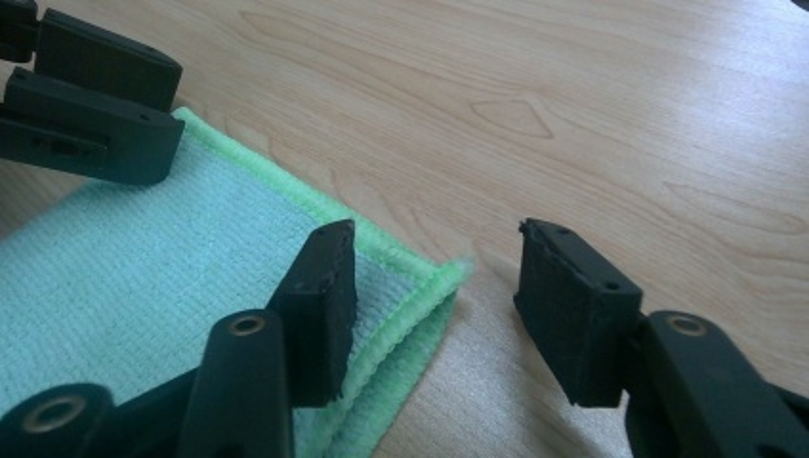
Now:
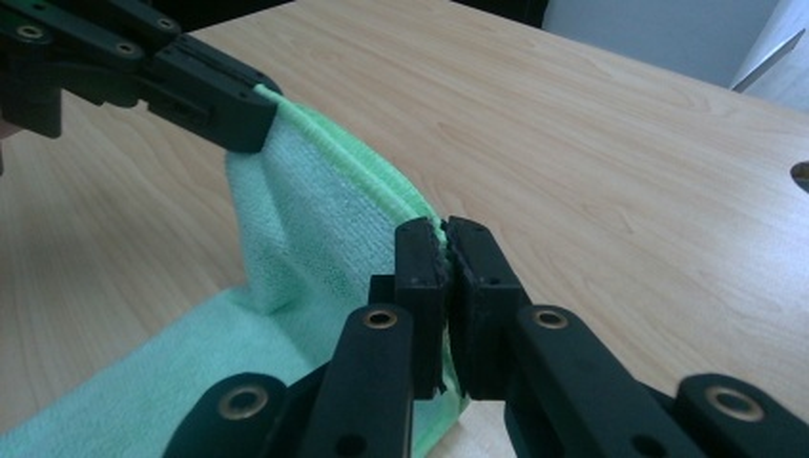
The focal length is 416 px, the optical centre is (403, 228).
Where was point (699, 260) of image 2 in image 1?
[663, 163]
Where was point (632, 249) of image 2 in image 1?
[553, 165]
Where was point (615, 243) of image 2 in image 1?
[525, 161]
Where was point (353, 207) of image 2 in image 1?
moved
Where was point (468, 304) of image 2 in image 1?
on the gripper
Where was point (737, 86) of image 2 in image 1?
out of view
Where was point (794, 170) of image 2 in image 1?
out of view
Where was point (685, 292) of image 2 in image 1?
[648, 229]
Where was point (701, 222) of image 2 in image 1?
[658, 94]
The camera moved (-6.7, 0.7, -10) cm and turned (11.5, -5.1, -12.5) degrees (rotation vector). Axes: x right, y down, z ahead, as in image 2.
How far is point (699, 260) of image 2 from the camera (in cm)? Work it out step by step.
In image 1: (663, 163)
Lens distortion: small
Without the rotation = (663, 163) rotated by (-11.5, 5.1, 12.5) degrees = (718, 311)
Shift in y = 311 - 260 = 51 px
Pixels from centre = 311 - 228 = 83 px
Depth = (focal length * move down - pixels from centre * move ahead) / shift = (416 * 0.7 - 83 * (-10)) / 51 = (291.2 - (-830)) / 51 = 1121.2 / 51 = 22.0 cm
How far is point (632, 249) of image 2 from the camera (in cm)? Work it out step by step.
In image 1: (553, 165)
Lens distortion: small
Without the rotation = (553, 165) rotated by (-11.5, 5.1, 12.5) degrees = (597, 287)
Shift in y = 287 - 249 = 38 px
Pixels from centre = 287 - 228 = 59 px
Depth = (focal length * move down - pixels from centre * move ahead) / shift = (416 * 0.7 - 59 * (-10)) / 38 = (291.2 - (-590)) / 38 = 881.2 / 38 = 23.2 cm
